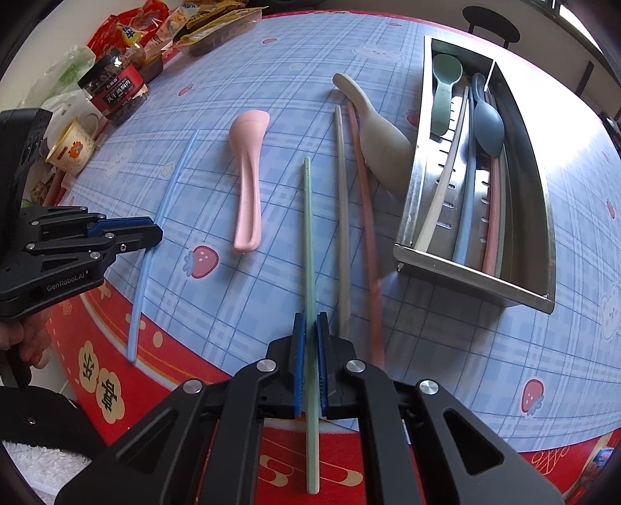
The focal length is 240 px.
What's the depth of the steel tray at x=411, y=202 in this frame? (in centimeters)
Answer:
Roughly 9.9 cm.
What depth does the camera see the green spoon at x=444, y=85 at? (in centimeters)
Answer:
The green spoon at x=444, y=85 sits about 15.0 cm away.
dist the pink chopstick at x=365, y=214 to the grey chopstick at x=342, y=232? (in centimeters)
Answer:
About 1.8 cm apart.
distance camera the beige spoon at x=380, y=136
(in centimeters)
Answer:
The depth is 13.0 cm.
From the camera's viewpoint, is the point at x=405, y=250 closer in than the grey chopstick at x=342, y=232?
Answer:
Yes
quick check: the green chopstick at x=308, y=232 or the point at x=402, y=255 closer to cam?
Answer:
Should be the point at x=402, y=255.
